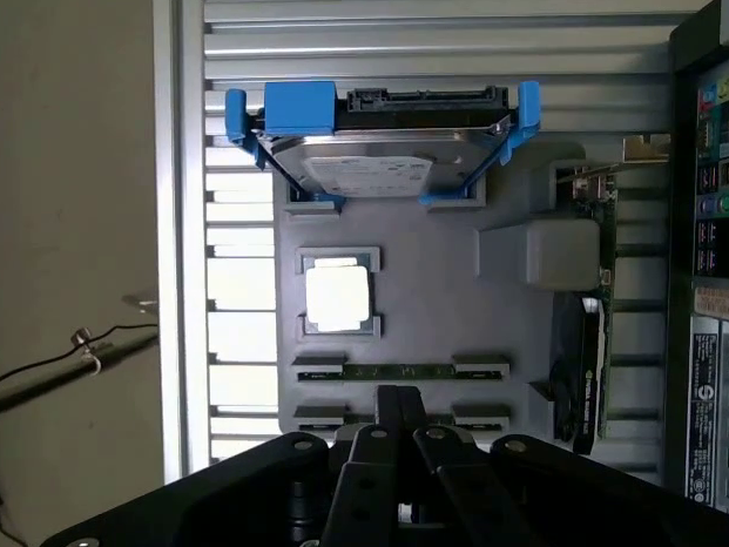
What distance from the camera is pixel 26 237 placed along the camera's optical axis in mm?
1213

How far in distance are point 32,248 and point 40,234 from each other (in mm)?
45

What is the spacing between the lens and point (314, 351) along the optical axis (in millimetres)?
326

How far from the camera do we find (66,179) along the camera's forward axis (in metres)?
1.199

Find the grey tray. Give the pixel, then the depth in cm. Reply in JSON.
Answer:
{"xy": [431, 339], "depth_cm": 32.6}

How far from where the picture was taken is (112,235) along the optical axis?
47.04 inches

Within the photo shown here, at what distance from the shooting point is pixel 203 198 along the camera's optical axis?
33.2 cm

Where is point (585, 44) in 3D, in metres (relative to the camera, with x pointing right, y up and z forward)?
(0.152, 0.158, 0.317)

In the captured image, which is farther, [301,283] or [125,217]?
[125,217]

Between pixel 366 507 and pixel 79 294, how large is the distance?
1.362 meters

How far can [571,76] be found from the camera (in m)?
0.319

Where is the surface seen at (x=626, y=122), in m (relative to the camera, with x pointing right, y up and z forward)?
(0.181, 0.104, 0.318)

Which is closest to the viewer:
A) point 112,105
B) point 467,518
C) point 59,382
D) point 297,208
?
point 467,518

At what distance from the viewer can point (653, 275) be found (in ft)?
1.059

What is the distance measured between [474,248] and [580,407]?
12.1 cm

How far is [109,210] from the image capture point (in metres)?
1.193

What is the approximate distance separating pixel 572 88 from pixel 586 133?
1.27 inches

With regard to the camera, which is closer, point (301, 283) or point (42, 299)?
point (301, 283)
